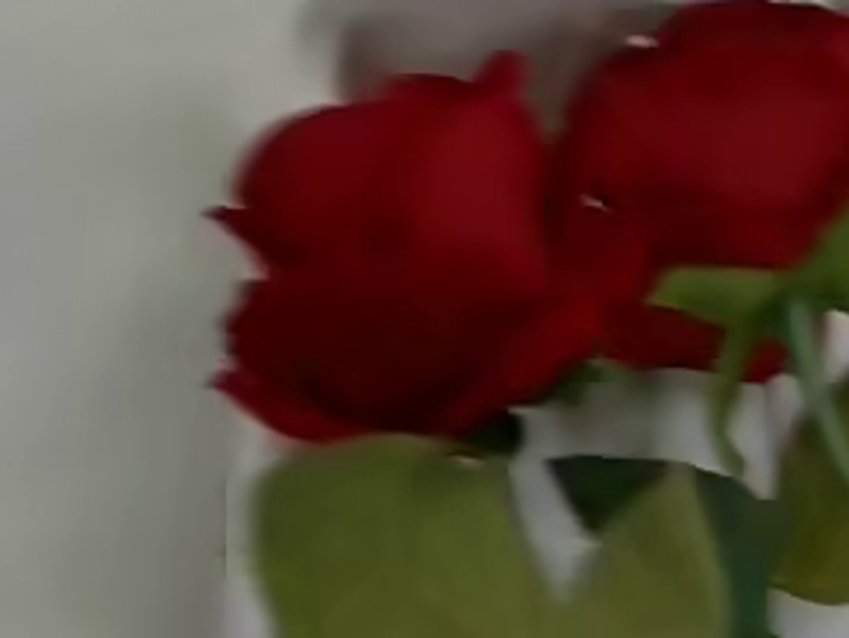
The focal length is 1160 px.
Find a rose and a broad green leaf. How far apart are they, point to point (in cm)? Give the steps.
Rose: at (421, 251), depth ≈ 19.0 cm
Broad green leaf: at (392, 586), depth ≈ 17.5 cm
Gap across the image ≈ 5.0 cm
Depth gap = 19.0 − 17.5 = 1.5 cm
Distance = √(gap across the image² + depth gap²) = √(5.0² + 1.5²) = 5.2 cm
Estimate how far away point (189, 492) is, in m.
0.258
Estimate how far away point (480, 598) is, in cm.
17.7
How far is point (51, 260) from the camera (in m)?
0.271
